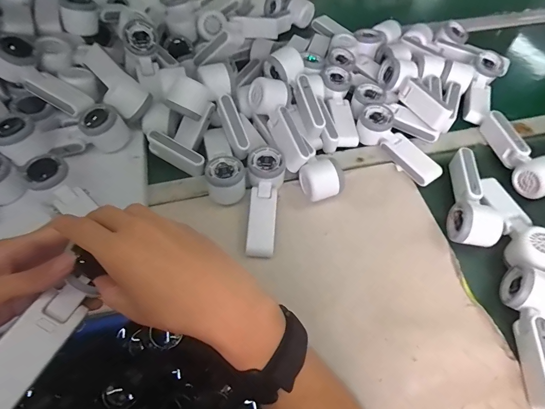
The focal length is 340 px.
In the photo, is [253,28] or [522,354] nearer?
[522,354]

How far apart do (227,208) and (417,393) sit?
0.35 m

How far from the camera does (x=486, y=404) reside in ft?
1.32

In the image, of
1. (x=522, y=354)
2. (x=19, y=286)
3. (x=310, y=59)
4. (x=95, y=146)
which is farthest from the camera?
(x=310, y=59)

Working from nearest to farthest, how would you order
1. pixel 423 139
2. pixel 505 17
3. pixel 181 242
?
1. pixel 181 242
2. pixel 423 139
3. pixel 505 17

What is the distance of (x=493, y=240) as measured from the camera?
1.566 ft

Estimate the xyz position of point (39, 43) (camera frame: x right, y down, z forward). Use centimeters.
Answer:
(-39.5, -27.4, 58.3)

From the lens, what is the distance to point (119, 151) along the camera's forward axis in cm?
55.7

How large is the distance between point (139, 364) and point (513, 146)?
64.0 centimetres

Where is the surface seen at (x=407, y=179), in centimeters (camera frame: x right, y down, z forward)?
(22.7, -4.2, 57.5)

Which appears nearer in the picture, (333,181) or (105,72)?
(333,181)

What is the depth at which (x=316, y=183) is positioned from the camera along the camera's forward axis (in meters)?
0.51

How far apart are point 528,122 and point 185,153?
632mm

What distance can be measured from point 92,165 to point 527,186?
69.0 centimetres

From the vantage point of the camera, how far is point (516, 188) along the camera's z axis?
1.823 feet

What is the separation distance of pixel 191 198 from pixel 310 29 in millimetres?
599

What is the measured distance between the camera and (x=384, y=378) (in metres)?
0.41

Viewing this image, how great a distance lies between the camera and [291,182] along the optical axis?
1.883 ft

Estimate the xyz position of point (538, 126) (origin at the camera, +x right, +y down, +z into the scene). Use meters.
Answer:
(0.498, -0.146, 0.642)

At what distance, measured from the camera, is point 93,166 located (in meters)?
0.54

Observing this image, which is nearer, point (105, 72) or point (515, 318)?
point (515, 318)

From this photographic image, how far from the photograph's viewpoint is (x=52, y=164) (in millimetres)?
467

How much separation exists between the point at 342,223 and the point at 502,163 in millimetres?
313
